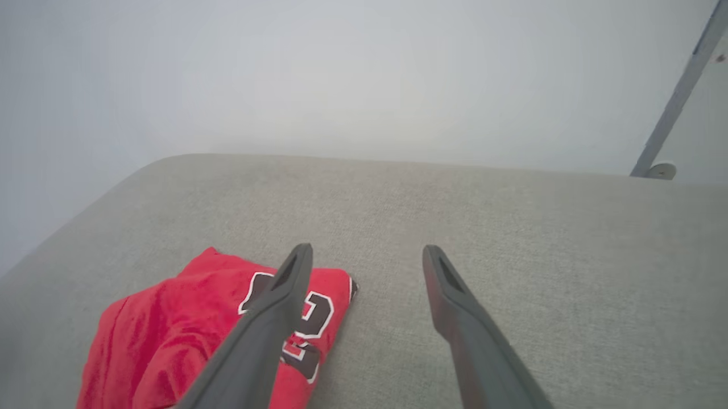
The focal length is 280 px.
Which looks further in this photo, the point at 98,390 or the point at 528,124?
the point at 528,124

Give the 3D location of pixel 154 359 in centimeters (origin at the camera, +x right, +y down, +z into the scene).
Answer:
(-14.4, 10.8, 19.0)

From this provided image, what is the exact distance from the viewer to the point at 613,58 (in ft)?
1.25

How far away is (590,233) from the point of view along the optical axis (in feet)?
0.90

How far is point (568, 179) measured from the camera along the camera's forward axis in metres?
0.35

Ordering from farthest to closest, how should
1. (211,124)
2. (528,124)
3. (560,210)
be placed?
(211,124), (528,124), (560,210)

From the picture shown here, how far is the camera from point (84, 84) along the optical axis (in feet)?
2.64

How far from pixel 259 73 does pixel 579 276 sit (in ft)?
2.09

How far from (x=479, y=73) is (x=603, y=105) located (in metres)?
0.19

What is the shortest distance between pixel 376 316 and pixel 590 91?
0.46 metres

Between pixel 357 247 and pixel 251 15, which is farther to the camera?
pixel 251 15

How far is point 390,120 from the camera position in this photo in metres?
0.56

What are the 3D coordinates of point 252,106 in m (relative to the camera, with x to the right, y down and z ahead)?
(-0.259, -0.231, 0.657)

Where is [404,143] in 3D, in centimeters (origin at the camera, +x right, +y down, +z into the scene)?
(8.8, -12.7, 58.3)

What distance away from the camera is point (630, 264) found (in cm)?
24.3

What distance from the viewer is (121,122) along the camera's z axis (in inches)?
34.41

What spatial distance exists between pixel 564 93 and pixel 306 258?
51.0 cm

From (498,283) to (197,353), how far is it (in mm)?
246

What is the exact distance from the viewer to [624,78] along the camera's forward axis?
1.276 ft

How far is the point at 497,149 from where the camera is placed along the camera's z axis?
20.65 inches

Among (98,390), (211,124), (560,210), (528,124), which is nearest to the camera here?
(98,390)

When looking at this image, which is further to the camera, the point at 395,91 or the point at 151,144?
the point at 151,144

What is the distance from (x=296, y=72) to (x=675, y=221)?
0.61m
